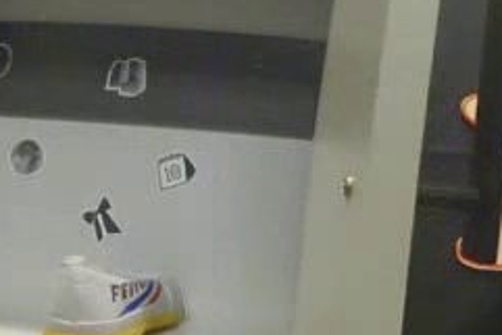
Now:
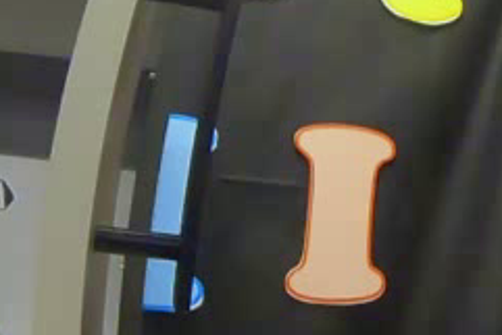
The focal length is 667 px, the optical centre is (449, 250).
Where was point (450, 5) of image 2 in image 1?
out of view
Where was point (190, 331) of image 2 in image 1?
hidden
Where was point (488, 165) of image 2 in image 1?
out of view
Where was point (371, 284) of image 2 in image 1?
out of view
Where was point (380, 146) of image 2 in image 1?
out of view
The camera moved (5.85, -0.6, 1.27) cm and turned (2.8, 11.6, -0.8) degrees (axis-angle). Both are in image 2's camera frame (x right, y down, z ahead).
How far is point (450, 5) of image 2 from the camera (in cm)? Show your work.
In image 1: out of view, so can't triangulate
Depth by eye ≈ 117.1 cm
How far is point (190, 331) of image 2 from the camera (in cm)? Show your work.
In image 1: hidden, so can't triangulate
Depth by eye ≈ 95.7 cm
